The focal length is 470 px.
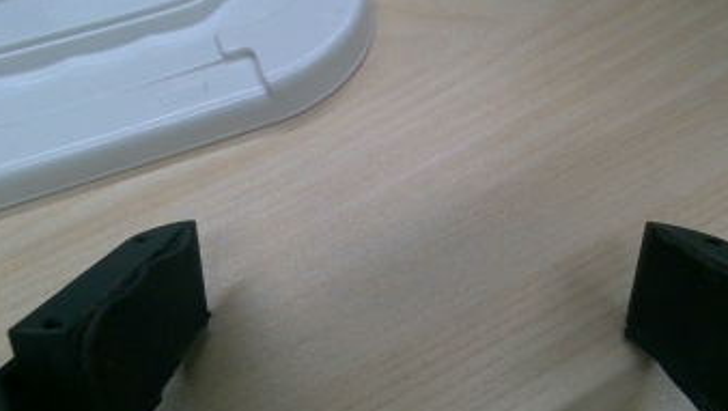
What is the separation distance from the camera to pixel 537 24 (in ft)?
0.456

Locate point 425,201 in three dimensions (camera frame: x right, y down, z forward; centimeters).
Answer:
(1.5, -0.1, 11.2)

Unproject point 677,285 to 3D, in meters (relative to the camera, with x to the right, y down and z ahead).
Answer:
(0.051, 0.013, 0.074)

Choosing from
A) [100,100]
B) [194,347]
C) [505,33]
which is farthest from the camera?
[505,33]

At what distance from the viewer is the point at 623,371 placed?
9.2cm

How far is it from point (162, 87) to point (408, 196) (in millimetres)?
67

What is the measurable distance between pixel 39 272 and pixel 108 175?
0.027 m

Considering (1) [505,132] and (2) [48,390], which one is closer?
(2) [48,390]

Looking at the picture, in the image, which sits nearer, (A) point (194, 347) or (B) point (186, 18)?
(A) point (194, 347)

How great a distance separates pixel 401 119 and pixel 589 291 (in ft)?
0.202

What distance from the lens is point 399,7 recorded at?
0.144 m

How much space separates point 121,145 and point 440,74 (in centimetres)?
8.4

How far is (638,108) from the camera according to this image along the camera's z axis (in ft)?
0.406

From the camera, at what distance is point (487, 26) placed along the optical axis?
139 millimetres

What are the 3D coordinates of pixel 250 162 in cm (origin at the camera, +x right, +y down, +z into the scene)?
(-2.8, -1.1, 11.8)

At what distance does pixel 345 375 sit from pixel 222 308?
0.099 ft

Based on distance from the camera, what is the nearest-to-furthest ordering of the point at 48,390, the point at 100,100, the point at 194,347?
the point at 48,390
the point at 194,347
the point at 100,100

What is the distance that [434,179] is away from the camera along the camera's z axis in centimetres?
11.5

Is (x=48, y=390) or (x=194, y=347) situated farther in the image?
(x=194, y=347)

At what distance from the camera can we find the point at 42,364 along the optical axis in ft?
0.190

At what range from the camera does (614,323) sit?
0.097m

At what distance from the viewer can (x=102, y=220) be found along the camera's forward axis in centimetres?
11.2
